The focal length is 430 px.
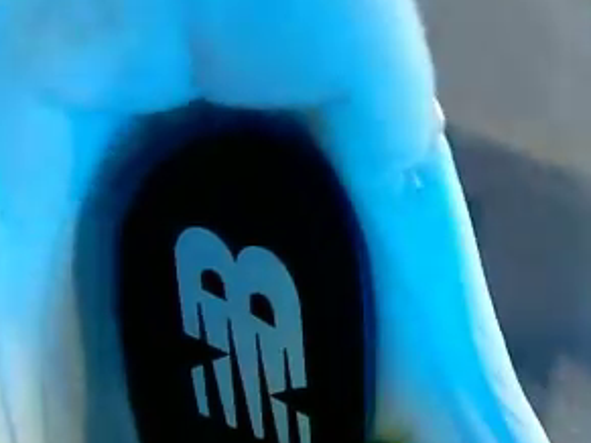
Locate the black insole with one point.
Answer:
(242,344)

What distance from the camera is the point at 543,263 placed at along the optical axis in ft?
0.524

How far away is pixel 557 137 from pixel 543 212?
0.043m

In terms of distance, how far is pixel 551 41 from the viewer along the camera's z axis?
0.191 m

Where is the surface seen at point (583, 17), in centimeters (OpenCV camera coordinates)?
(17.1, -14.2, 20.6)

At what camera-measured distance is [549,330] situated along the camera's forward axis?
154 millimetres

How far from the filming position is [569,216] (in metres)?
0.168

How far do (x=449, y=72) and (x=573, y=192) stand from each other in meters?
0.082

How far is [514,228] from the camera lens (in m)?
0.160

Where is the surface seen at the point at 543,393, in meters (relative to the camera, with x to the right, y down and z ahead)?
(0.103, 0.071, 0.147)

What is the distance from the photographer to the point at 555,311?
15.6 centimetres

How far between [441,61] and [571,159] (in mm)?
80

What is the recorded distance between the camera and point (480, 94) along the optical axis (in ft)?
0.561

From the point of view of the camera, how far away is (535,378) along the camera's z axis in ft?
0.486

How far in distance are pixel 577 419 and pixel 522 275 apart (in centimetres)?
7.6
